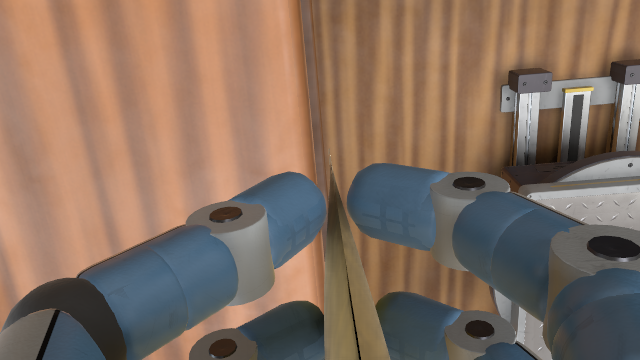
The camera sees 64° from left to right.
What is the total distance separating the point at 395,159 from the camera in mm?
1175

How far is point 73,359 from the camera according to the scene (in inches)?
2.57

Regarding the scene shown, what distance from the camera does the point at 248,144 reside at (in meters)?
0.383

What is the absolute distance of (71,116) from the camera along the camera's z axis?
14.76 inches

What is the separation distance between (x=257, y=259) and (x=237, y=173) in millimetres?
296

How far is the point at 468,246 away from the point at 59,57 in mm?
350

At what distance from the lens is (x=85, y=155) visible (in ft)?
1.266

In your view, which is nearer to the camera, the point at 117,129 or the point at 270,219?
the point at 270,219

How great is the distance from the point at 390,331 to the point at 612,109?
1.194 metres

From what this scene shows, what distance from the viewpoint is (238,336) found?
0.412 ft

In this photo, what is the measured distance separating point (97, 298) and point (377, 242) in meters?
1.192

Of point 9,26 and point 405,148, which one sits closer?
point 9,26

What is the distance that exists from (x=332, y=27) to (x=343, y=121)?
0.202 metres

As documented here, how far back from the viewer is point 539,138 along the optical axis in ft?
3.804

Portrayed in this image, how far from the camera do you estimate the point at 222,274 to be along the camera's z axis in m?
0.094

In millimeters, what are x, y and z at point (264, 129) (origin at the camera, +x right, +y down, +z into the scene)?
(-41, -37, 379)

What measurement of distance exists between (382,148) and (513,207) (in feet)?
3.543

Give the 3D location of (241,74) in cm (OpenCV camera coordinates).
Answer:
(-5.6, -7.5, 36.5)

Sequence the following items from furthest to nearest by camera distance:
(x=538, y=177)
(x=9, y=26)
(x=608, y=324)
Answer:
(x=538, y=177) → (x=9, y=26) → (x=608, y=324)

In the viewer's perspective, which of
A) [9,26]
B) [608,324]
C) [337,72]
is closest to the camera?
[608,324]

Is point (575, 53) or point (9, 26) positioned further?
point (575, 53)

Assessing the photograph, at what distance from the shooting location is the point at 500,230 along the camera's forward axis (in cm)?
9.2

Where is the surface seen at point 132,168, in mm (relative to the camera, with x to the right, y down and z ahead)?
(-142, -9, 390)
